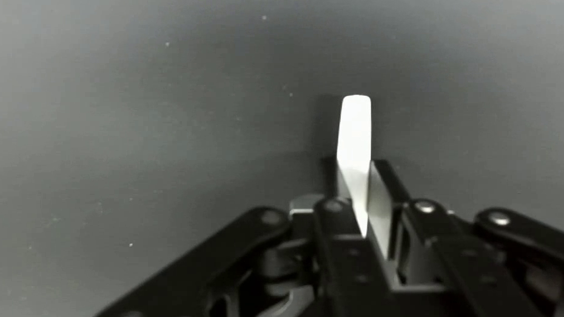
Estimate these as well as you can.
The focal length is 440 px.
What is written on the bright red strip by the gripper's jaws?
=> The strip by the jaws isn't red but white, and no writing is visible on it.
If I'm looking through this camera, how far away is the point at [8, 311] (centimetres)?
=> 20.7
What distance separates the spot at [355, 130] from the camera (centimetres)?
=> 16.9
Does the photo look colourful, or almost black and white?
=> It looks almost black and white, with mostly grey tones.
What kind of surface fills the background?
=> A plain dark grey surface
